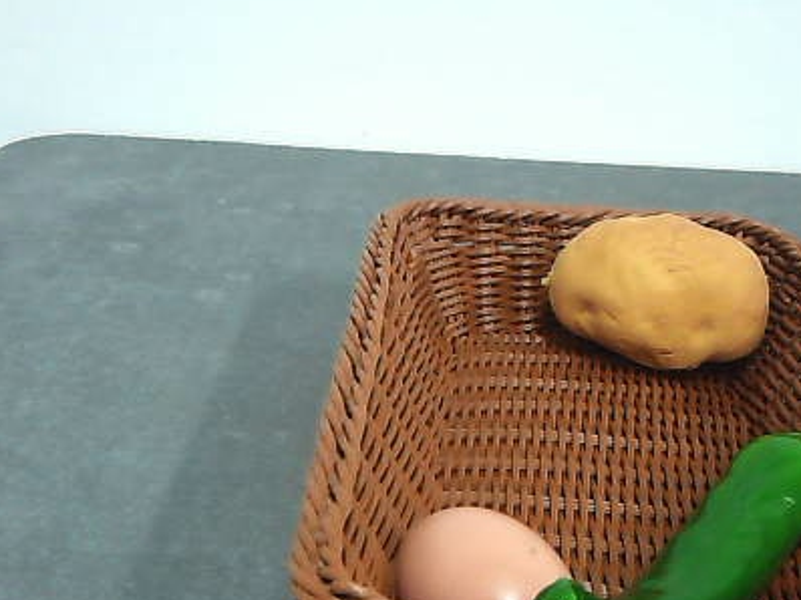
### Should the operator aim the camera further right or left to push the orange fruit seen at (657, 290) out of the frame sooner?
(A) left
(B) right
A

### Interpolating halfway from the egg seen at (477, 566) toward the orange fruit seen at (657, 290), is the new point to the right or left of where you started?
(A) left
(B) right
B

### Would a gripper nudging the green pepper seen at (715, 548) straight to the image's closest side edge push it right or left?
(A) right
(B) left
A

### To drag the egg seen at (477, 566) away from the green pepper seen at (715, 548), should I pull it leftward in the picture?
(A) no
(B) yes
B

